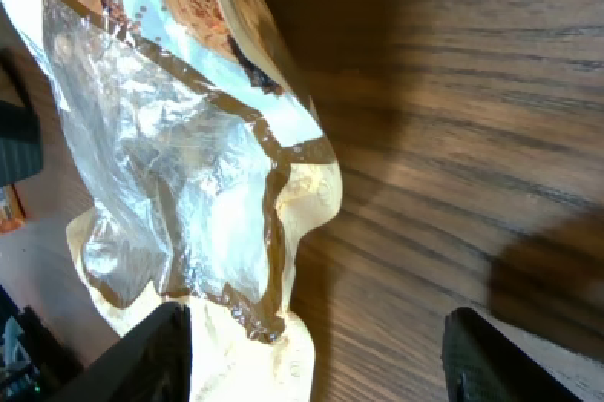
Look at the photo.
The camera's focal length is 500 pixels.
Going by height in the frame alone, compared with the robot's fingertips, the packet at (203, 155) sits higher.
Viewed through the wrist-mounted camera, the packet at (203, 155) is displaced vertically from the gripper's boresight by 22 millimeters up.
